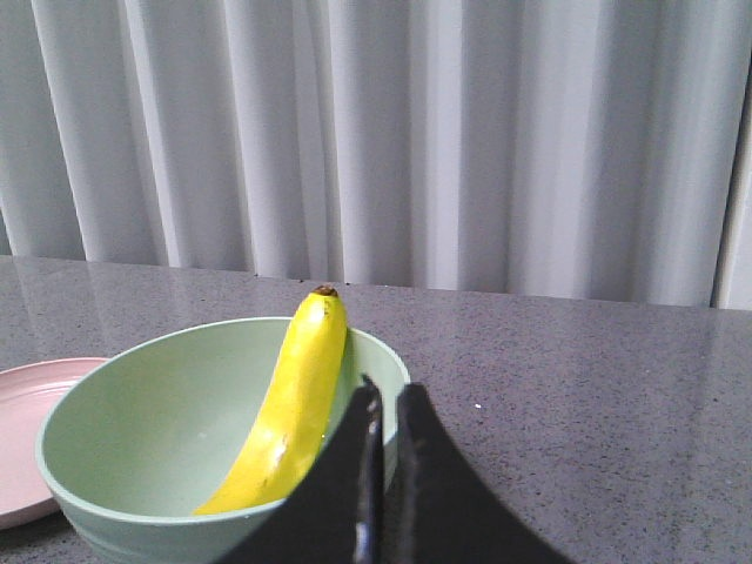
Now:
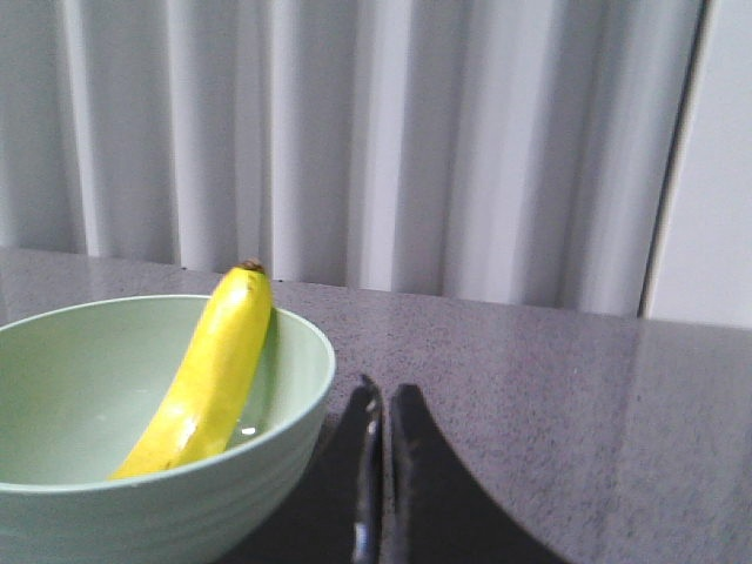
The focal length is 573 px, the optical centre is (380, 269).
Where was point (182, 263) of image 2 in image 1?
[256, 270]
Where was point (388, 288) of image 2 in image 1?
[453, 286]
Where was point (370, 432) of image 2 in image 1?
on the gripper
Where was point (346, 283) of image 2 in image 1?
[412, 283]
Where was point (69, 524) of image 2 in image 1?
[191, 551]
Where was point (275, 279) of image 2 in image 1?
[344, 281]
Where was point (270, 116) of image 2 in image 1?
[331, 126]
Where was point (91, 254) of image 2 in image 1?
[171, 264]
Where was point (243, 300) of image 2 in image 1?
[321, 324]
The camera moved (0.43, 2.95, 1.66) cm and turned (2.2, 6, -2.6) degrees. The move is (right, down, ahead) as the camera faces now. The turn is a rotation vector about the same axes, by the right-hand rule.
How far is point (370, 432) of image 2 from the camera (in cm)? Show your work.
Match in image 1: it moves with the camera, so can't triangulate
Depth ≈ 9.2 cm
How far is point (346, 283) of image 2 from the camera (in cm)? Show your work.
Match in image 1: (412, 283)
Lens distortion: small
Without the rotation = (412, 283) rotated by (-2.2, -6, 2.6) degrees = (351, 305)
Parallax in y = 305 − 283 = 22 px
Pixels from centre = 305 − 269 = 36 px
Depth = (focal length × move down − pixels from centre × move ahead) / parallax = (573 × 2.95 − 36 × 1.66) / 22 = (1690.35 − 59.76) / 22 = 1630.59 / 22 = 74.1 cm
